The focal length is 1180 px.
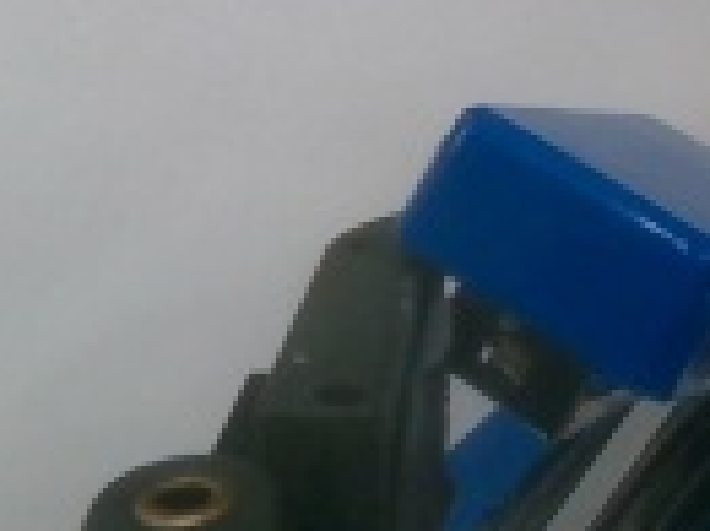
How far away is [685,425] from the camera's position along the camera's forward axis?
0.162 meters

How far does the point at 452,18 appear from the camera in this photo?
0.899ft

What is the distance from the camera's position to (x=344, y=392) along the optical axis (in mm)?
76

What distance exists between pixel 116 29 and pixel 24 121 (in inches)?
1.36

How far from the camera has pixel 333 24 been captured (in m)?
0.268

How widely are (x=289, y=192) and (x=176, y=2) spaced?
0.218ft

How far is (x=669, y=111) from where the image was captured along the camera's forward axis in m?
0.255

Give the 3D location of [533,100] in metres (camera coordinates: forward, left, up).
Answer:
(0.255, -0.040, 0.036)

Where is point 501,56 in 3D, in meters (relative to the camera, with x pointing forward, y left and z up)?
(0.264, -0.034, 0.047)

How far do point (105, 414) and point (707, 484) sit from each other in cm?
9.4

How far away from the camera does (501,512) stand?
0.487ft

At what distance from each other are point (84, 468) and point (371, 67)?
113mm

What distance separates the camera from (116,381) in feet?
0.646

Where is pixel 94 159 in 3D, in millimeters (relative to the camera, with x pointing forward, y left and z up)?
(233, 49, 20)

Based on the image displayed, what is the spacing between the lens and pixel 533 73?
0.261 meters

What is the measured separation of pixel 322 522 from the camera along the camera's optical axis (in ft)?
0.243

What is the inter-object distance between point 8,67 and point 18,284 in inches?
2.39
